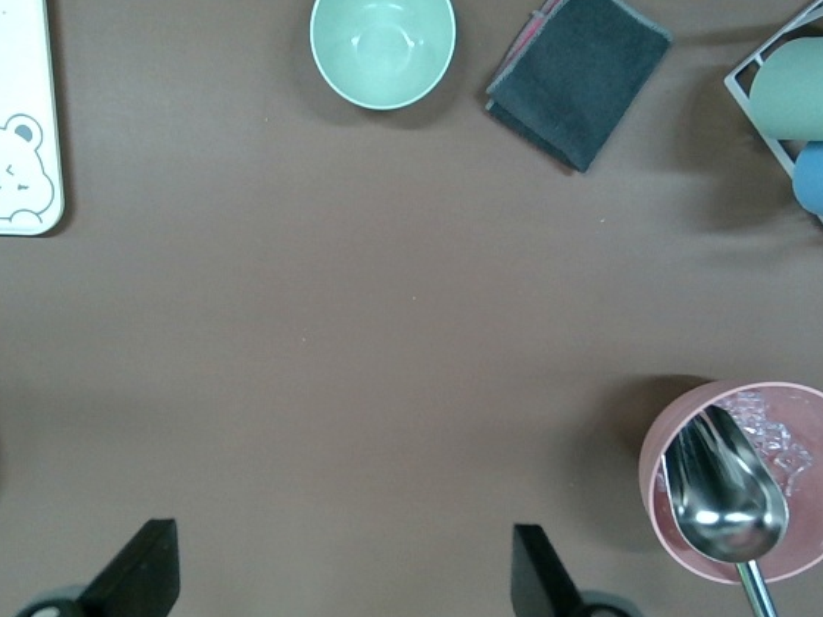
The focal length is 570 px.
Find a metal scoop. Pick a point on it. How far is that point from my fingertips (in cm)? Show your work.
Where the fingertips would meet: at (349, 536), depth ~ 16.4 cm
Metal scoop: at (728, 503), depth ~ 52.3 cm
Ahead = object depth - fingertip depth = 52.3 - 16.4 = 35.9 cm
Right of the fingertips ~ 32.7 cm
Down from the fingertips ~ 10.1 cm
Total distance = sqrt(ahead**2 + right**2 + down**2) = sqrt(35.9**2 + 32.7**2 + 10.1**2) = 49.6 cm
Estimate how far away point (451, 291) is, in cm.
55.5
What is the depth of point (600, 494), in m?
0.596
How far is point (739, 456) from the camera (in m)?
0.525
